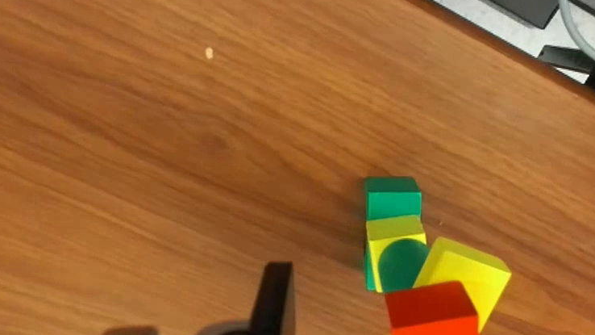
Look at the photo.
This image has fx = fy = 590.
In the real scene, the point at [322, 165] and the point at [267, 210] are separated by 4.4cm, point to point.
Judging by eye, the point at [471, 202] is 34.7cm from the camera.
distance from the point at [314, 106] to the point at [354, 328] is roughly 14.5cm
From the point at [174, 186] to the point at [226, 119] it is 5.2cm.
The picture puts the point at [354, 328] at a depth of 37.5cm.
In camera coordinates, the point at [314, 106] has a depth of 33.9cm.
The camera is separated from the point at [174, 186] by 35.8cm.
